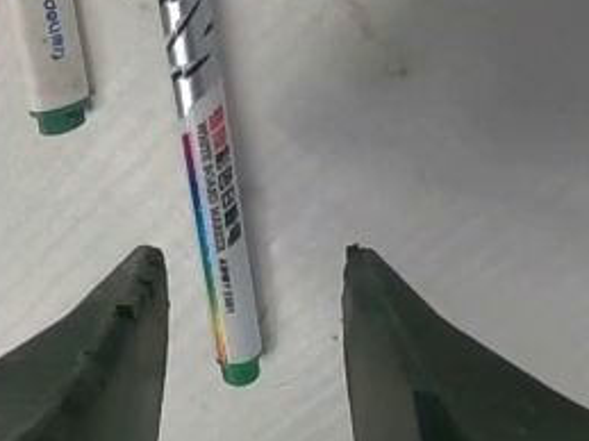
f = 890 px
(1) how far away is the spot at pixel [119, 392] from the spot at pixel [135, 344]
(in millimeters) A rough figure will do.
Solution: 11 mm
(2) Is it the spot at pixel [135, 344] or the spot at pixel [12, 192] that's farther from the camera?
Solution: The spot at pixel [12, 192], I'd say.
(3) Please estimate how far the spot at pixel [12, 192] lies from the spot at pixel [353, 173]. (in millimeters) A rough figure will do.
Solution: Straight line: 86 mm.
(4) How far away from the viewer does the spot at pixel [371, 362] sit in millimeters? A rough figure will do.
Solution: 112 mm.
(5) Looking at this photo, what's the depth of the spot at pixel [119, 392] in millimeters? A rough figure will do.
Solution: Looks like 96 mm.
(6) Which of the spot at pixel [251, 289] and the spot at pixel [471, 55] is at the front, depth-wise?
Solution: The spot at pixel [471, 55] is nearer.
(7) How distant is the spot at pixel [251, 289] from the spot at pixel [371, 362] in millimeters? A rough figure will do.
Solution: About 83 mm apart.
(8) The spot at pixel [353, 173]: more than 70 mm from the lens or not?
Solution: yes
